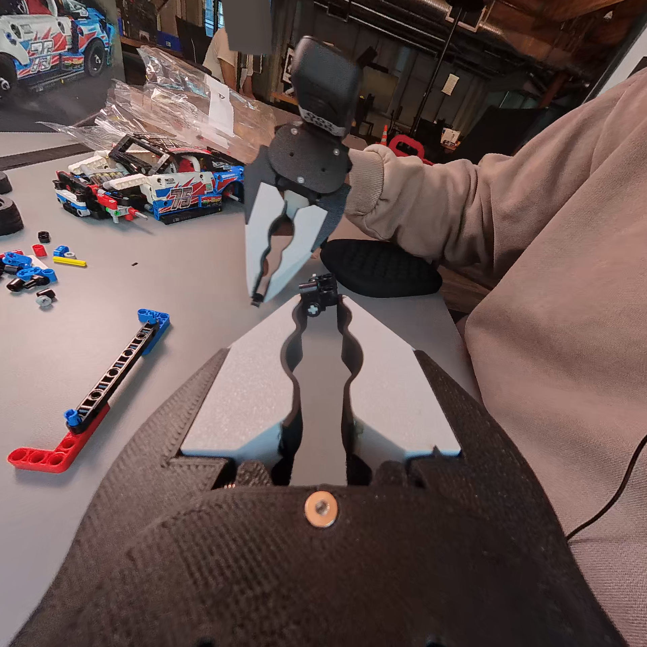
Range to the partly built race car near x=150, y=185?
~31.3 centimetres.
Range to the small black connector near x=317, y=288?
~12.9 centimetres.
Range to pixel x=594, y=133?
~26.4 centimetres.
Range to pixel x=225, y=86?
~52.1 centimetres.
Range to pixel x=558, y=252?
~24.4 centimetres.
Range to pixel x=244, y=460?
~6.3 centimetres.
